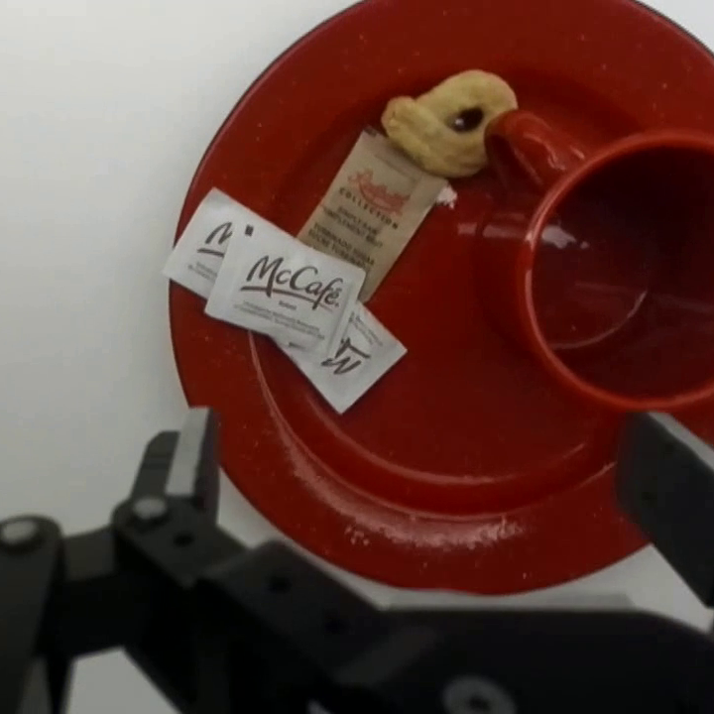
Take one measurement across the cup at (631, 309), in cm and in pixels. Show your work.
True size ≈ 9.4 cm
Opposite edges: (620, 409), (653, 131)
Size in pixels = sqrt((653 - 620)^2 + (409 - 131)^2) = 280 px
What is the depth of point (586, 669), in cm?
8.8
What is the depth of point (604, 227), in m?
0.315
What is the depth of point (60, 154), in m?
0.320
